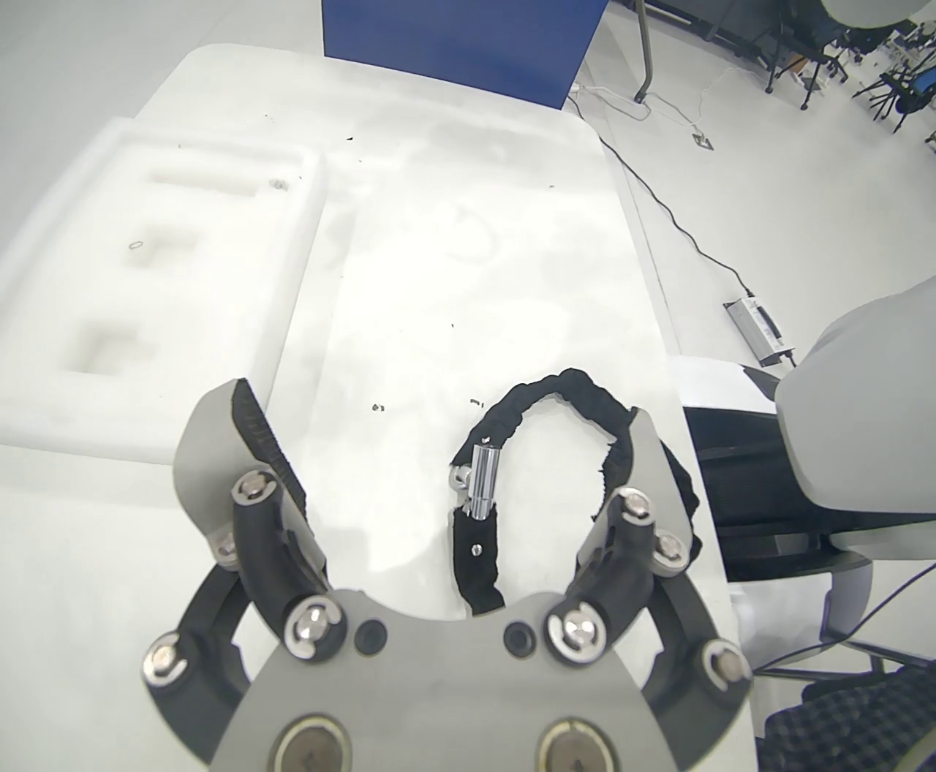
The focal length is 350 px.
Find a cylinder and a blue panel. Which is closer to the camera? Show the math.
Cylinder: at (482, 482), depth ≈ 22.9 cm
Blue panel: at (469, 44), depth ≈ 49.8 cm
Comparison: 22.9 < 49.8
Closer: cylinder
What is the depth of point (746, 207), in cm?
175.6
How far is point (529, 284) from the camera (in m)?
0.36
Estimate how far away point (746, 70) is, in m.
2.91
